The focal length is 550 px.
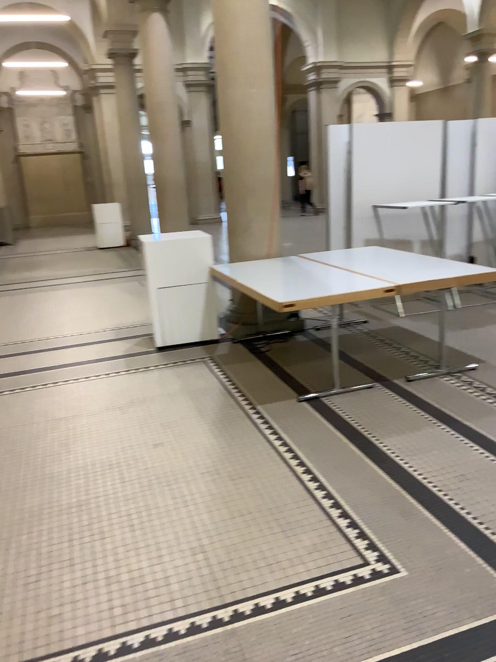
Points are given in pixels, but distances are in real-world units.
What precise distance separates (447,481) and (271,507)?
0.86 m

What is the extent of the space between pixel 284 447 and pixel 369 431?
520mm

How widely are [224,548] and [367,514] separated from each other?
2.14ft

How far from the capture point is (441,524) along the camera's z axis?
7.77ft

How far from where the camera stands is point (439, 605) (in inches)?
76.5

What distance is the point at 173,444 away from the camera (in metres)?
3.23

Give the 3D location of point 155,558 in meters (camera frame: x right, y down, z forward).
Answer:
(-0.38, 0.97, 2.28)

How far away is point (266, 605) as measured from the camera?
78.8 inches

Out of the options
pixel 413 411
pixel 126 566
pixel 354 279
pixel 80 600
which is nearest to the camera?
pixel 80 600

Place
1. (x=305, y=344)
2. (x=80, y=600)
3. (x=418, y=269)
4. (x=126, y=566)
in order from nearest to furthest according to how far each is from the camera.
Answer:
(x=80, y=600) → (x=126, y=566) → (x=418, y=269) → (x=305, y=344)

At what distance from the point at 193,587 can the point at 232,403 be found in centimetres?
171

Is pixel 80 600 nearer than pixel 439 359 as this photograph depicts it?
Yes

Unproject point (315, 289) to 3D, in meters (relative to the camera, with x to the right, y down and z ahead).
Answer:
(0.45, -0.22, 3.62)

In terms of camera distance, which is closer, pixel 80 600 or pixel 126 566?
pixel 80 600

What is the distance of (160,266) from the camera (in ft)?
16.0

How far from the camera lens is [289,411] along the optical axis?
3566 mm

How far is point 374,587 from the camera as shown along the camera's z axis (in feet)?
6.76

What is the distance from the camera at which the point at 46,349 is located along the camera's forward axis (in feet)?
16.2

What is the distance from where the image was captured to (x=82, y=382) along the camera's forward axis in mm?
4281

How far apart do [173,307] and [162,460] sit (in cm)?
204

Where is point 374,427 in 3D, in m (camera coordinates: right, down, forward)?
(0.76, 0.61, 3.27)

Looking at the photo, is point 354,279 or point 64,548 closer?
point 64,548

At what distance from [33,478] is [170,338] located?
2.11 m
